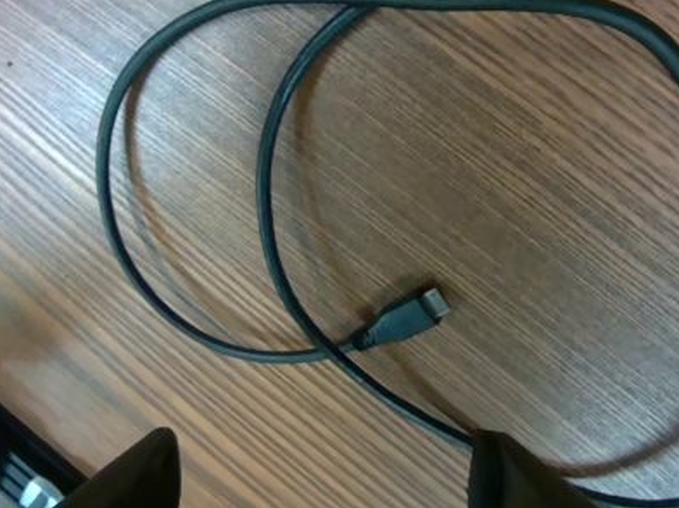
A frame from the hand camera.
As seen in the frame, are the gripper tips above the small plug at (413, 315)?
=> no
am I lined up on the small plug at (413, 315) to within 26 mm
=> no
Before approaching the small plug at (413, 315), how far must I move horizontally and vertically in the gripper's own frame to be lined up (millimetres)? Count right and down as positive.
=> [30, 38]
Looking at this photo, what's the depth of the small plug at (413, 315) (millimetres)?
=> 212
